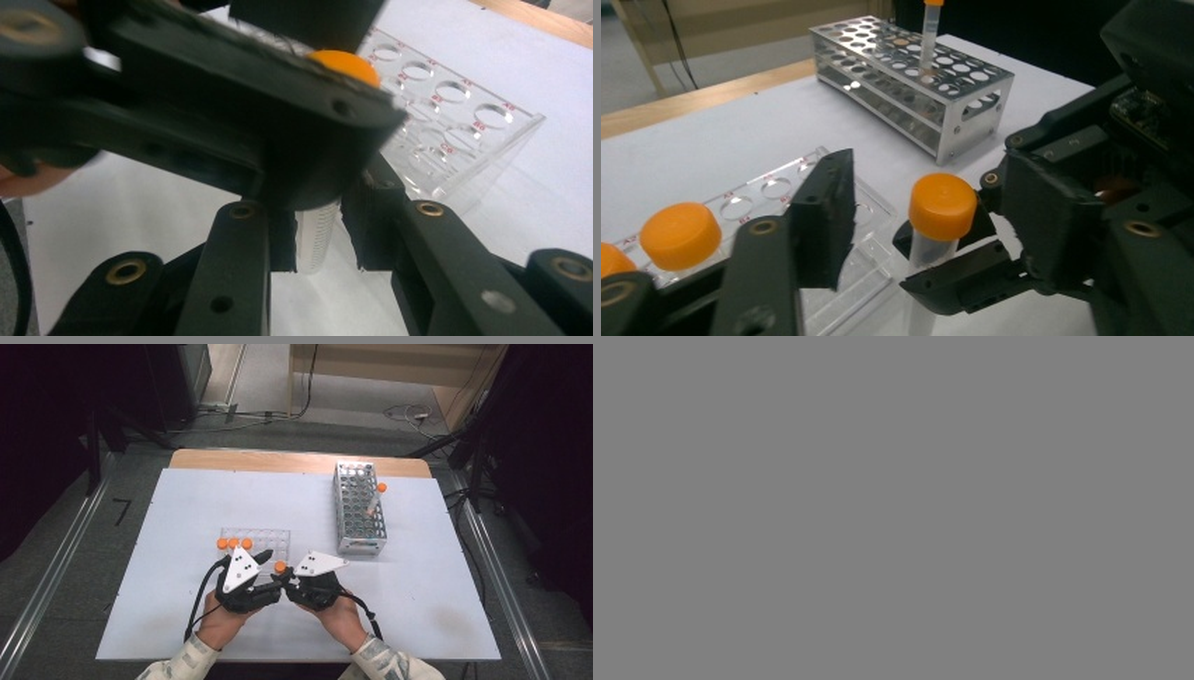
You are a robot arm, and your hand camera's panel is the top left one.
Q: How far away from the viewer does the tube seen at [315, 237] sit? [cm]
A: 10.2 centimeters
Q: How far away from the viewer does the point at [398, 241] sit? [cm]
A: 7.9 centimeters
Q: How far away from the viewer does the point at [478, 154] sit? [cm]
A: 13.1 centimeters
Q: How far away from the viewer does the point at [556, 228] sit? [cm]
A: 18.4 centimeters
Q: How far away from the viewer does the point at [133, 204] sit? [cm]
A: 20.4 centimeters
